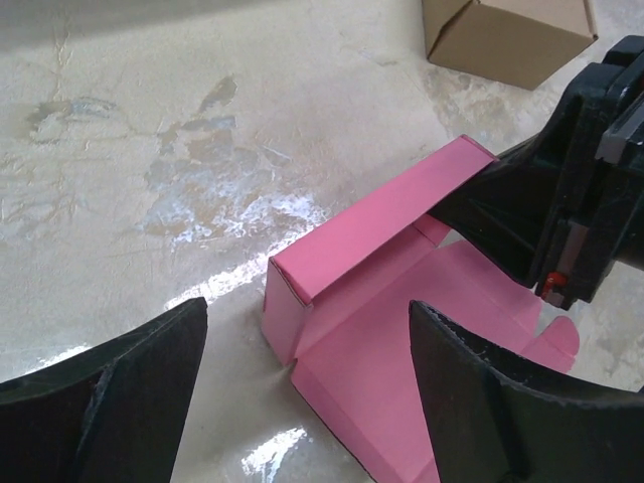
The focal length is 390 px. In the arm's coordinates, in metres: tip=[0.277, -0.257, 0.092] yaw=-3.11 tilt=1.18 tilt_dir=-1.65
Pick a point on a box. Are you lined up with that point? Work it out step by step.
Box: at (515, 42)
Where the gripper would land if it went straight down: (306, 309)
Error right in the picture ≈ 0.167 m
Error up in the picture ≈ 0.214 m
Picture right, in the arm's axes = (cos(yaw), sin(yaw)) = (cos(-3.11), sin(-3.11)) = (-1.000, -0.032)
Picture up, in the arm's axes = (-sin(yaw), cos(yaw)) = (0.032, -1.000)
Move = error right × picture right + error up × picture up = 0.167 × (-1.000, -0.032) + 0.214 × (0.032, -1.000) = (-0.160, -0.219) m
Goal = tip + move = (0.277, -0.257) + (-0.160, -0.219) = (0.117, -0.476) m
Distance to move = √((-0.160)² + (-0.219)²) = 0.271 m
Lined up (within 0.02 m)? 0.271 ≥ 0.02, so no
